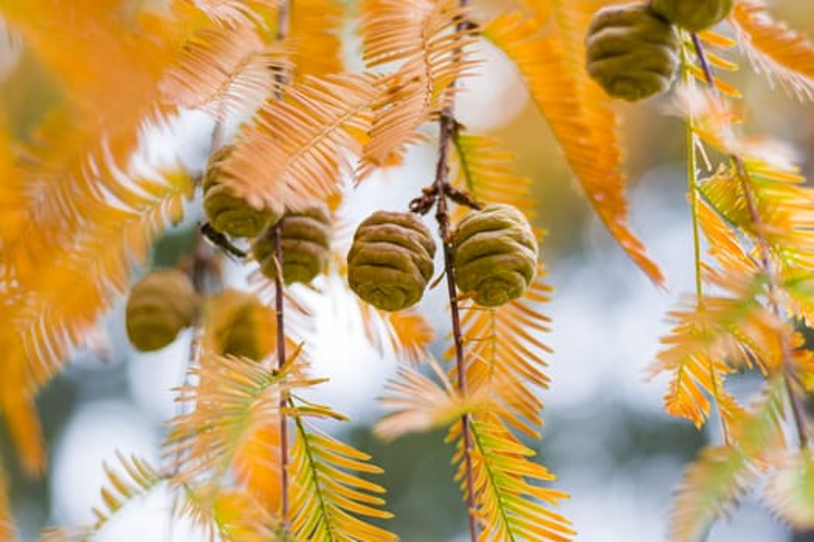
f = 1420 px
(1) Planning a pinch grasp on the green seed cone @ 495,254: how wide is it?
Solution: 16 millimeters
